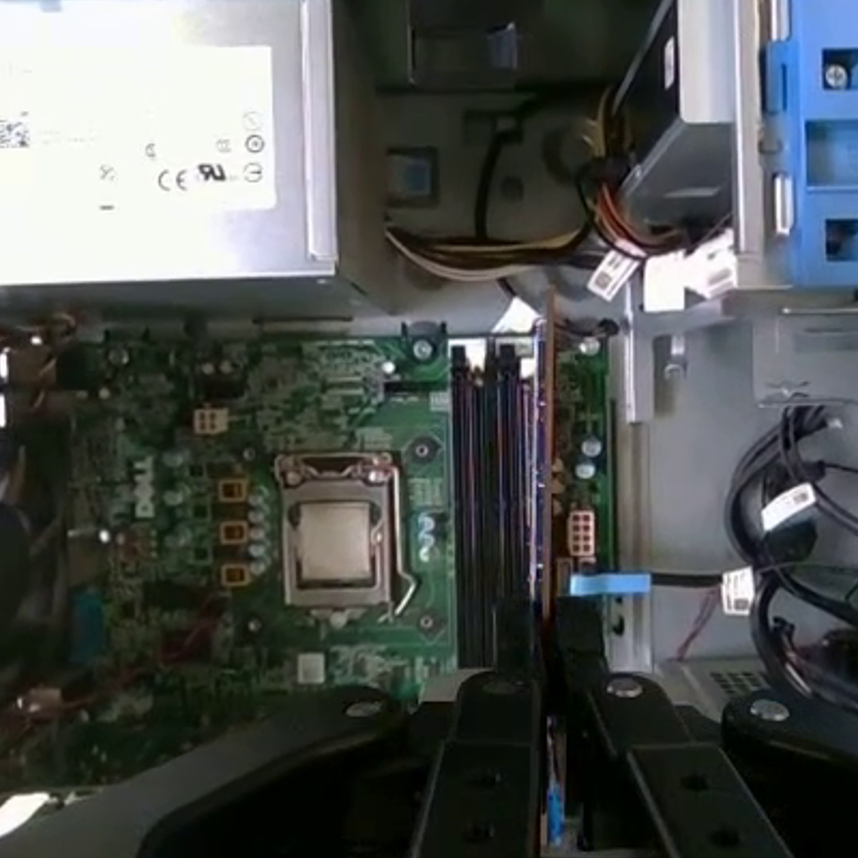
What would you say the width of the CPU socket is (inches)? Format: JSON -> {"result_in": 1.9}
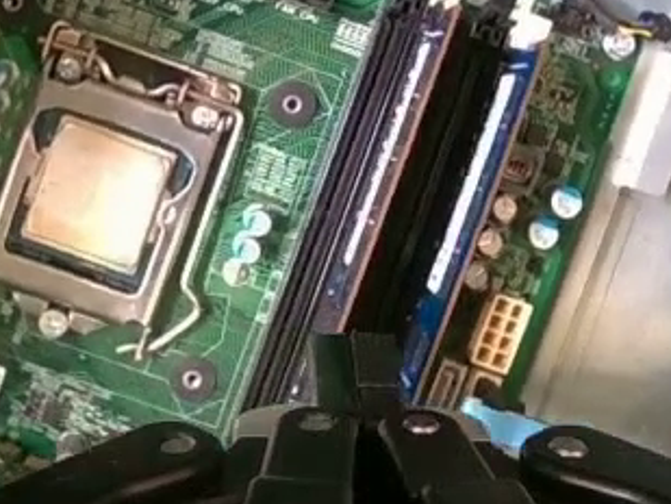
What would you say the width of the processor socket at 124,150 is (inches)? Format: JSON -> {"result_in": 1.9}
